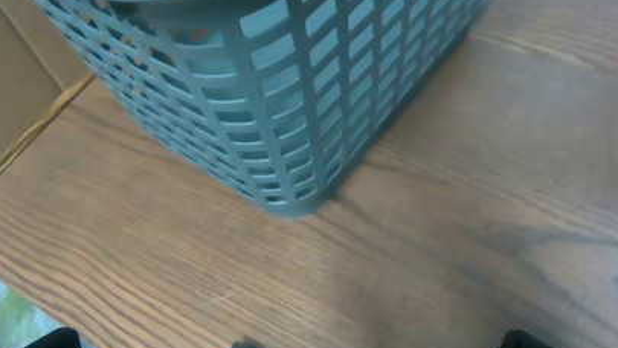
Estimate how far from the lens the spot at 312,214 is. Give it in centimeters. 44.3 centimeters
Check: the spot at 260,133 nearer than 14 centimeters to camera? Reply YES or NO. NO
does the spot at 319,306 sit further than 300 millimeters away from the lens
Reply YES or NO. YES
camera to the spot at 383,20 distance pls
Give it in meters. 0.335 meters
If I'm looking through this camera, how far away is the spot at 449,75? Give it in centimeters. 51.1 centimeters
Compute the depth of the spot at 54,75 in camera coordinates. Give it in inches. 21.7 inches
